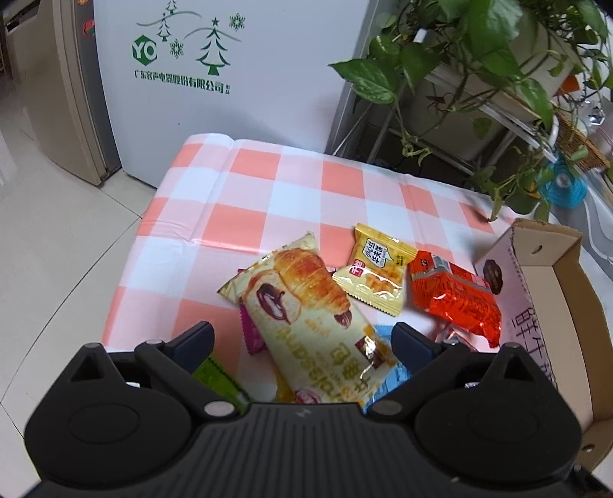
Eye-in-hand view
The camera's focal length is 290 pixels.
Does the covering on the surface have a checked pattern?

Yes, it does.

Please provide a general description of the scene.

Several colourful snack packets lie on a surface covered with a checked cloth, beside an open cardboard box. A leafy green plant stands on the right, and a pale panel printed with green trees is behind the surface. Dark gripper fingers extend into the foreground.

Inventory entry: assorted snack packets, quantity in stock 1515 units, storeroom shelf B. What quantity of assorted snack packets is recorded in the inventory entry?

1515 units

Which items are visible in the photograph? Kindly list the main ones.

Snack packets, a checked cloth, a cardboard box, a leafy plant, a pale panel with printed trees, and a black gripper

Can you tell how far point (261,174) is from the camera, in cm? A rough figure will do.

33 centimeters

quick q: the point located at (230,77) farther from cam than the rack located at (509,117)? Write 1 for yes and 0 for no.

1

